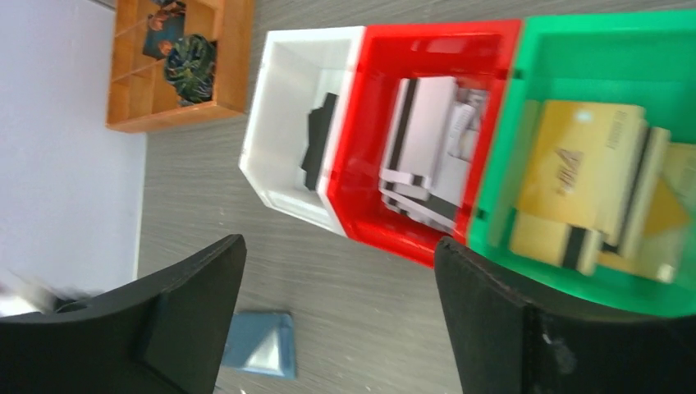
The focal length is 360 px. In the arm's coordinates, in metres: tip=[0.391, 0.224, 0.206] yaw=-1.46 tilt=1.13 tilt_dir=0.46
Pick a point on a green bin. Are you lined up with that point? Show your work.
Green bin: at (607, 57)
Spot straight below the gripper: (467, 248)
Error right in the image ~ 0.104 m
Error up in the image ~ 0.113 m
Image right, in the arm's axes = (cos(yaw), sin(yaw)) = (cos(-1.46), sin(-1.46)) = (0.111, -0.994)
Image up, in the arm's axes = (-sin(yaw), cos(yaw)) = (0.994, 0.111)
Move = error right * image right + error up * image up = 0.104 * (0.111, -0.994) + 0.113 * (0.994, 0.111) = (0.124, -0.091) m
Goal = tip + move = (0.391, 0.224) + (0.124, -0.091) = (0.515, 0.133) m
Length of the move = sqrt(0.124**2 + (-0.091)**2) = 0.154 m
Lined up (within 0.02 m)? 0.154 >= 0.02, so no
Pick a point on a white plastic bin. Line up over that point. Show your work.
White plastic bin: at (310, 57)
Spot straight below the gripper: (467, 248)
Error right in the image ~ -0.134 m
Error up in the image ~ 0.195 m
Image right, in the arm's axes = (cos(yaw), sin(yaw)) = (cos(-1.46), sin(-1.46)) = (0.111, -0.994)
Image up, in the arm's axes = (-sin(yaw), cos(yaw)) = (0.994, 0.111)
Move = error right * image right + error up * image up = -0.134 * (0.111, -0.994) + 0.195 * (0.994, 0.111) = (0.179, 0.155) m
Goal = tip + move = (0.391, 0.224) + (0.179, 0.155) = (0.570, 0.379) m
Length of the move = sqrt(0.179**2 + 0.155**2) = 0.237 m
Already lined up (within 0.02 m)? 0.237 >= 0.02, so no
